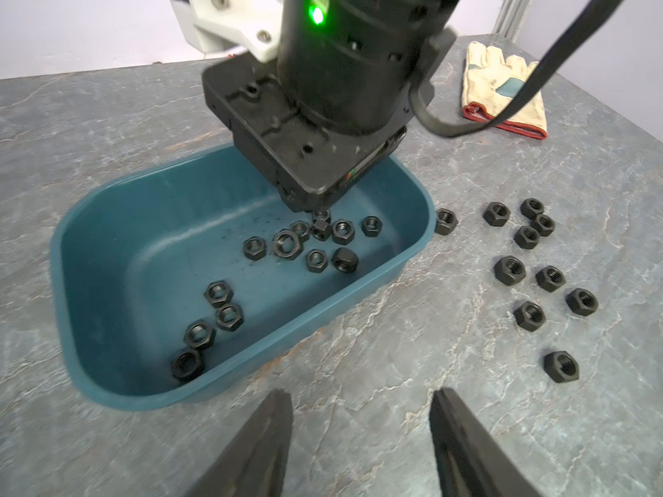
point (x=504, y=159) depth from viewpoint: 14.2 inches
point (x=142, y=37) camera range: 17.0 inches
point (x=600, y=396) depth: 8.0 inches
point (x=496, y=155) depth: 14.3 inches
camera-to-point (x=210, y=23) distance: 5.2 inches
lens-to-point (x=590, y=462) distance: 7.2 inches
